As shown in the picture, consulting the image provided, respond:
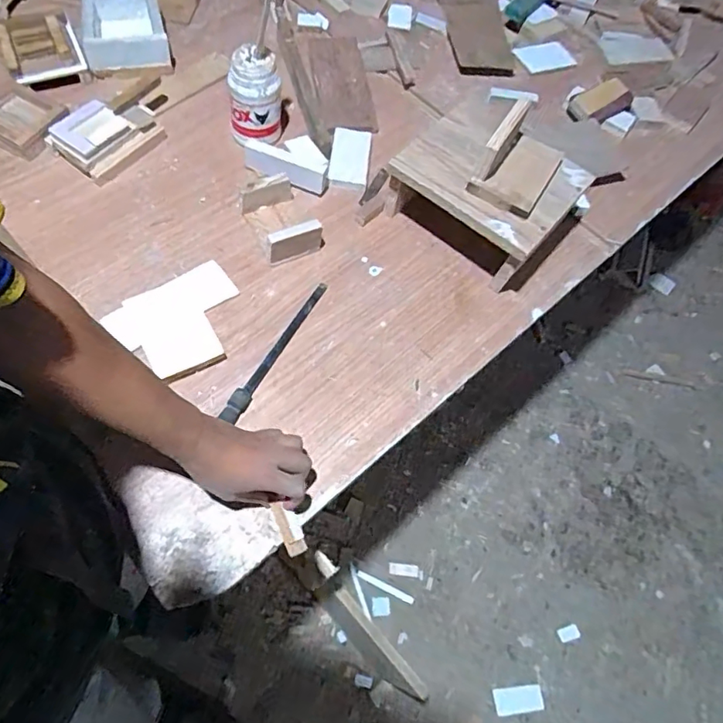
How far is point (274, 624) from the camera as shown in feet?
4.01

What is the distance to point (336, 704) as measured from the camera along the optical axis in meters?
1.18

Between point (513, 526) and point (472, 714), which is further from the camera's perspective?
point (513, 526)

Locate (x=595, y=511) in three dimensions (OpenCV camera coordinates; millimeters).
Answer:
(593, 383, 1436)

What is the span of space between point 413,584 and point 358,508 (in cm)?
21.7

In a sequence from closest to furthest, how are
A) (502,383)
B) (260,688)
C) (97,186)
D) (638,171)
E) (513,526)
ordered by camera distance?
(97,186)
(638,171)
(260,688)
(513,526)
(502,383)

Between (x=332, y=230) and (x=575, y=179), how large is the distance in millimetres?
338

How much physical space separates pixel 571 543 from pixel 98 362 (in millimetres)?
1300

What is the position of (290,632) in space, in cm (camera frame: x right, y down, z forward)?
(-16.4, 61.1, 122.0)

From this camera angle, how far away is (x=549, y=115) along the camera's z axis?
0.97 m

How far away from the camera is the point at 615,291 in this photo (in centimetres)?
174.3

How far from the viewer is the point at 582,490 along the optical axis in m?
1.46

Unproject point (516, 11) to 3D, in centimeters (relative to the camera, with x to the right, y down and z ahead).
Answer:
(30.1, -68.9, 105.7)

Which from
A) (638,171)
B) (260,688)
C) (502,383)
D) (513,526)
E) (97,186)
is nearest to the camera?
(97,186)

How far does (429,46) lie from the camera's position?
991mm

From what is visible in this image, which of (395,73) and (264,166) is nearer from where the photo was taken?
(264,166)

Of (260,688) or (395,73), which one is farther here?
(260,688)

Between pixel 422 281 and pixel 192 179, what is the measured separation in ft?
1.26

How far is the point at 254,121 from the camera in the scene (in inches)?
30.76

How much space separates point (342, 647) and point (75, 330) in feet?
3.46

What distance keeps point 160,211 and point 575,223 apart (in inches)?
25.90

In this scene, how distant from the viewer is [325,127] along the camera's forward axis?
85.2cm

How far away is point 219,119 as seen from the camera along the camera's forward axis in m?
0.88
